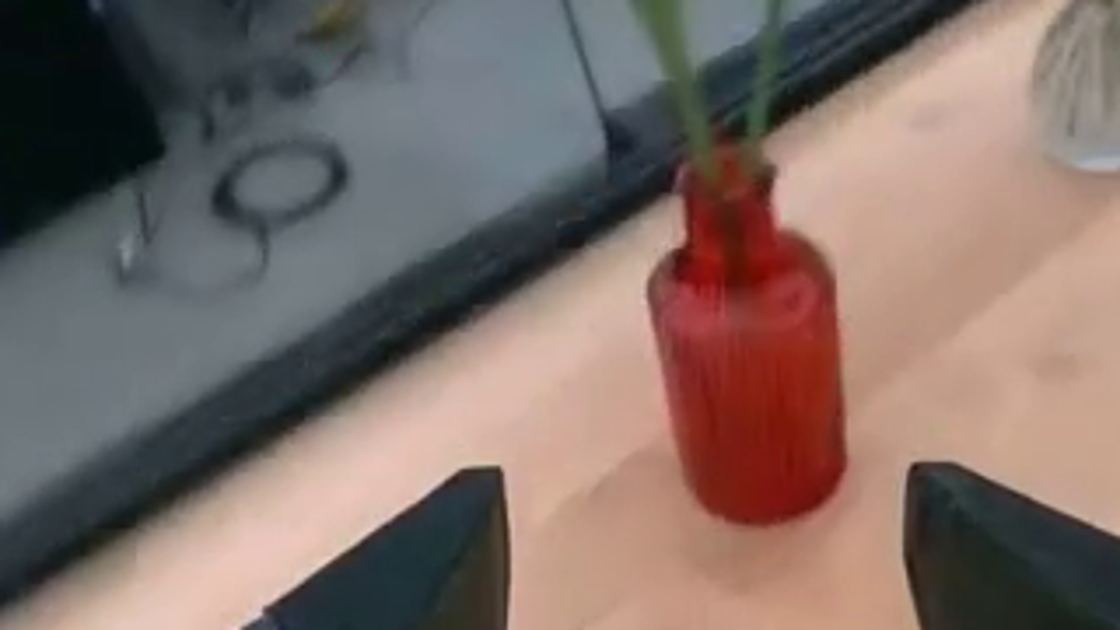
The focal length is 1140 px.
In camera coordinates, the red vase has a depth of 339 millimetres.
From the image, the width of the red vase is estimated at 57 millimetres.
